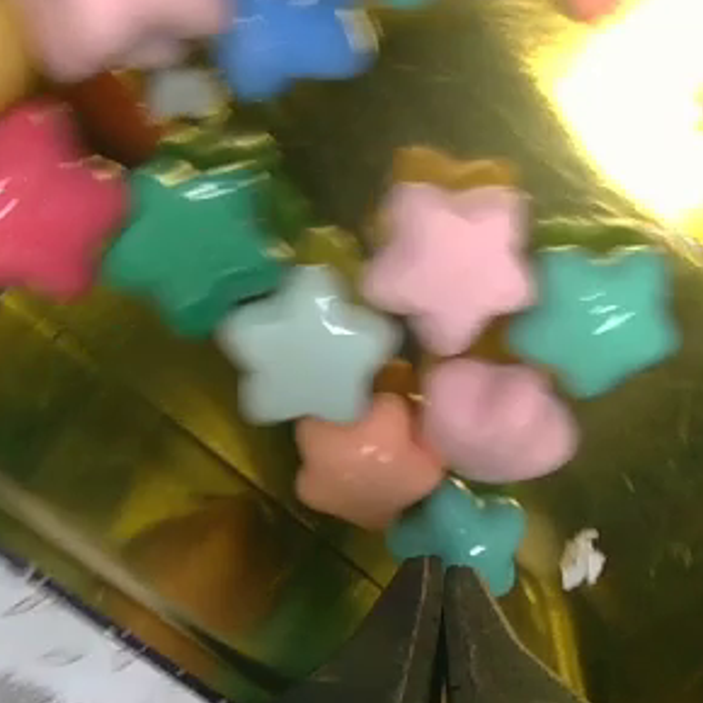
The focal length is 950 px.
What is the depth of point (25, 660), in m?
0.190
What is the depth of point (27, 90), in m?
0.121
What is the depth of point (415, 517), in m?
0.155
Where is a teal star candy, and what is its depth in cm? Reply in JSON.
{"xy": [602, 321], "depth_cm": 13.6}
